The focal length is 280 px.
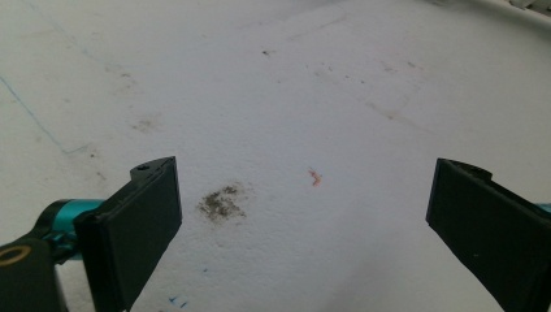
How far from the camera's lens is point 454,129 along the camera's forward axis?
220 millimetres

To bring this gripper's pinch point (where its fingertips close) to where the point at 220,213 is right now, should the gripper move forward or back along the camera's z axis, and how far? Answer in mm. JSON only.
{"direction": "forward", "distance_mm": 27}

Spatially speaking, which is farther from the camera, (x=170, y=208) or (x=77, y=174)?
(x=77, y=174)

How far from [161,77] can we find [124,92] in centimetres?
2.9

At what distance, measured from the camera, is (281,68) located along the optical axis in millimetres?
238

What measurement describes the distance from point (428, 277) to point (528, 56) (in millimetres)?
369

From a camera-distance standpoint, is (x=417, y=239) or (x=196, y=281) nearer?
(x=196, y=281)

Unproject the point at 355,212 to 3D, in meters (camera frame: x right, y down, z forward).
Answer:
(0.043, 0.031, 0.154)

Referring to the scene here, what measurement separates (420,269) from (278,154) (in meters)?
0.097

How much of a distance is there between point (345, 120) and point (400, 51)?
0.495 ft

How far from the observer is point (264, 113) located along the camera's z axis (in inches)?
7.72

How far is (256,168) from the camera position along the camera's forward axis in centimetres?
16.3

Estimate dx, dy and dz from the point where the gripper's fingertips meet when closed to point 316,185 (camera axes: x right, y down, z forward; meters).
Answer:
(0.014, 0.009, 0.048)

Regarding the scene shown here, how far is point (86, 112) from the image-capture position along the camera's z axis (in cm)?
17.2

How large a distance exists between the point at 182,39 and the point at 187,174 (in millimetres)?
149

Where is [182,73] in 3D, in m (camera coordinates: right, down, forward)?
(-0.070, -0.062, 0.213)

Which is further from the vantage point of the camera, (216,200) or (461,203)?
(216,200)

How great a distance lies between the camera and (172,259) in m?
0.122

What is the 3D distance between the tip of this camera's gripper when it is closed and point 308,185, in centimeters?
4.9

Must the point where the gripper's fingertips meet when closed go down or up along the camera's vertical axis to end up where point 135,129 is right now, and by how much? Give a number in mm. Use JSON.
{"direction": "up", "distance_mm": 24}

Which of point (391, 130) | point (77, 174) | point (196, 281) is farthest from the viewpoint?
point (391, 130)

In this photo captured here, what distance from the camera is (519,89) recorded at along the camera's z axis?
0.936ft

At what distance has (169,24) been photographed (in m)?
0.261

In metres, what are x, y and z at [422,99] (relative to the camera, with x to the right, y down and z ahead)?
(0.127, -0.049, 0.241)

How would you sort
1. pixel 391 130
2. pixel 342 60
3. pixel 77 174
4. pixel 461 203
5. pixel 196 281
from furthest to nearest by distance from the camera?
pixel 342 60 > pixel 391 130 > pixel 77 174 > pixel 196 281 > pixel 461 203

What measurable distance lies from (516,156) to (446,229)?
0.578 ft

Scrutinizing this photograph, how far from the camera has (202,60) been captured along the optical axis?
0.751 feet
